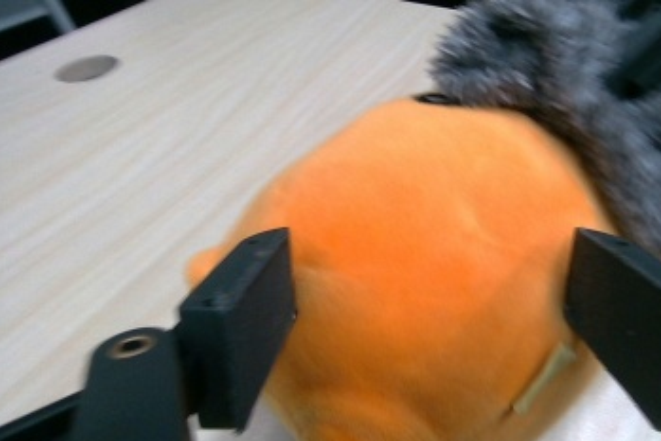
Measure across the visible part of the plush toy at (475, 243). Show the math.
Actual size: about 12.4 cm
Endpoints: (281, 416), (642, 96)
Size in the image = sqrt((642 - 281)^2 + (416 - 96)^2) = 482 px
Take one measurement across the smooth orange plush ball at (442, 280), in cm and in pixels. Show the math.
Actual size: about 9.8 cm
Endpoints: (269, 402), (586, 179)
Size in the image = sqrt((586 - 269)^2 + (402 - 179)^2) = 388 px
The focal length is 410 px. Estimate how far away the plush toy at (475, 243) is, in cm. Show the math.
Distance = focal length * actual size / size in the image = 410 * 12.4 / 482 = 10.5 cm
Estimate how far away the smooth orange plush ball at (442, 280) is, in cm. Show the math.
Distance = focal length * actual size / size in the image = 410 * 9.8 / 388 = 10.4 cm
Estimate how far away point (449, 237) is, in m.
0.104
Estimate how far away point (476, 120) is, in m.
0.112
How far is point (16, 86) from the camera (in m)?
0.337
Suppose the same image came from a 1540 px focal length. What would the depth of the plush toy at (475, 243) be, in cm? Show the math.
Distance = focal length * actual size / size in the image = 1540 * 12.4 / 482 = 39.6 cm
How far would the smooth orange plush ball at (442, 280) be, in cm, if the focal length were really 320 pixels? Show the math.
Distance = focal length * actual size / size in the image = 320 * 9.8 / 388 = 8.1 cm
